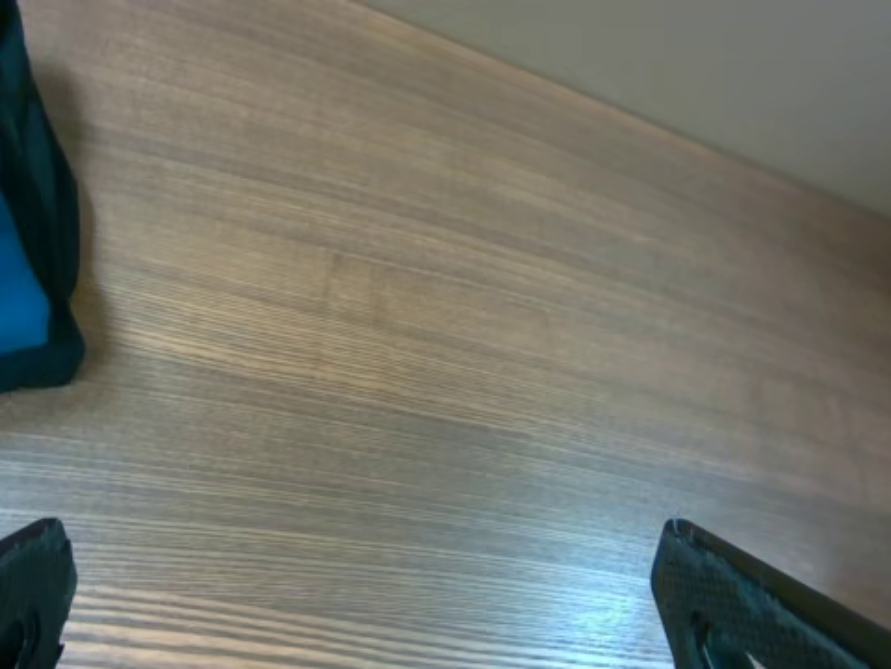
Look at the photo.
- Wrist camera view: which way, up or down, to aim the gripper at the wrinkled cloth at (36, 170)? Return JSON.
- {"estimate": "up"}
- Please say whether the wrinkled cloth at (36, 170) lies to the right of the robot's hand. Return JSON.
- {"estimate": false}
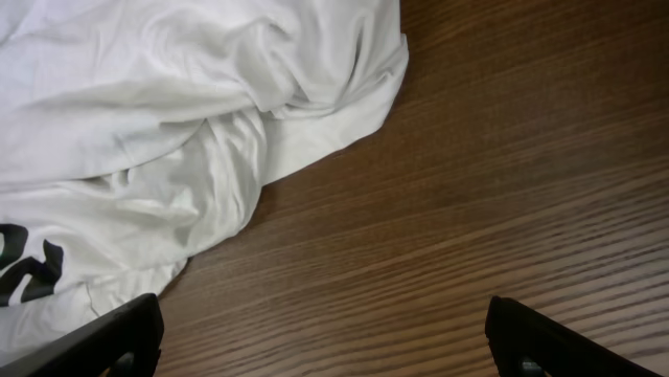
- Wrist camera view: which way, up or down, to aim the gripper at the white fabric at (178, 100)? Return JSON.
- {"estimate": "up"}
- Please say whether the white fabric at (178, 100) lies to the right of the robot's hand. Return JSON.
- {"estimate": false}
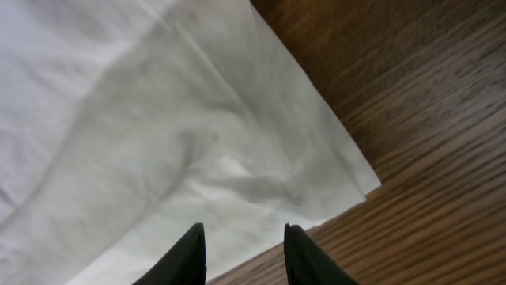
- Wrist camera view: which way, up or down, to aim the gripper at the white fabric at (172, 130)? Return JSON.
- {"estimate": "up"}
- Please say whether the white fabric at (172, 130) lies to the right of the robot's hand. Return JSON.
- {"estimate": false}
